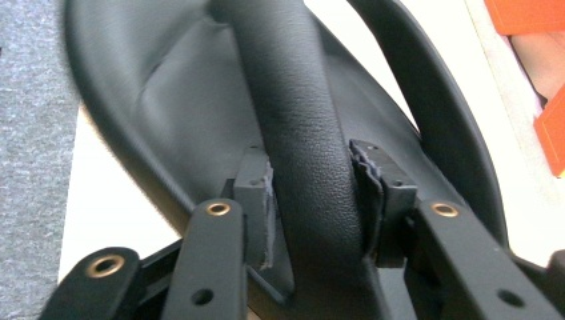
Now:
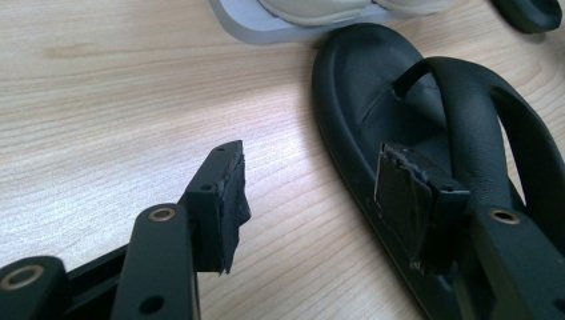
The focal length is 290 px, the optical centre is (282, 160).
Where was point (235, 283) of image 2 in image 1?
out of view
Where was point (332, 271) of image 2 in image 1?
out of view
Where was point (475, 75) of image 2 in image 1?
out of view
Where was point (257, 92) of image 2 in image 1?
out of view
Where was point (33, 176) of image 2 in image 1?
out of view
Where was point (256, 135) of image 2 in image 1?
out of view
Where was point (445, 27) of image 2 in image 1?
out of view
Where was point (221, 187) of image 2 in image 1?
on the gripper
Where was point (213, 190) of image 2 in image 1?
on the gripper
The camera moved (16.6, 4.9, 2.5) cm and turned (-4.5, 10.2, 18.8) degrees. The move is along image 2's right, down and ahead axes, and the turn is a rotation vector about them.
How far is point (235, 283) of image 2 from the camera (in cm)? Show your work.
In image 1: out of view, so can't triangulate
Estimated depth ≈ 13.4 cm
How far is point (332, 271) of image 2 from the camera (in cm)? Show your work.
In image 1: out of view, so can't triangulate
Estimated depth ≈ 15.3 cm
